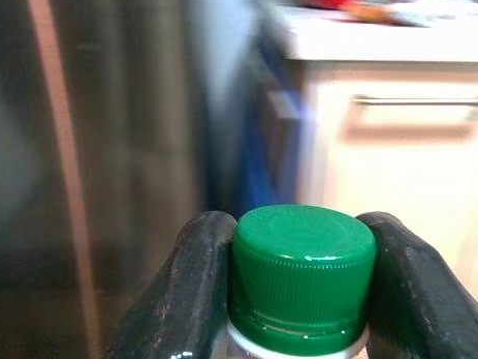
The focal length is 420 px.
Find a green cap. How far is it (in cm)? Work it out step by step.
Location: (303, 258)
Edges: (231, 270), (368, 289)
Size in pixels = √((368 − 231)² + (289 − 270)²) = 138 px
Real size ≈ 2.6 cm
Distance = focal length × real size ÷ size in pixels = 420 × 2.6 ÷ 138 = 7.9 cm
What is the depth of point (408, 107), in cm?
58.6
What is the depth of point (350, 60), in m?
0.543
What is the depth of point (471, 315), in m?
0.062
